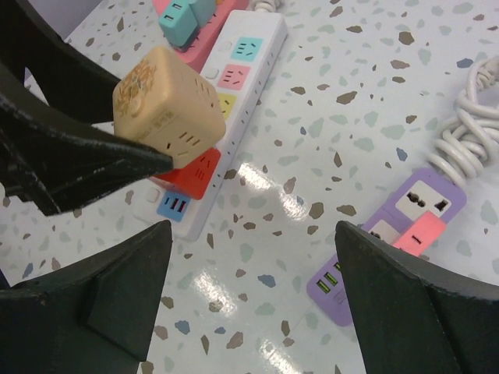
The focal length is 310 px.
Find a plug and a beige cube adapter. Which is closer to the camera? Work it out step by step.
Plug: at (179, 25), depth ≈ 36.6 cm
Beige cube adapter: at (167, 109), depth ≈ 18.6 cm
Depths: 18.6 < 36.6
Closer to the camera: beige cube adapter
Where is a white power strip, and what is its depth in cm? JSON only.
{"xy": [242, 60], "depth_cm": 37.3}
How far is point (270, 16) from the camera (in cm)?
38.2
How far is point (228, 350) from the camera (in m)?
0.302
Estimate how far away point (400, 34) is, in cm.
36.3
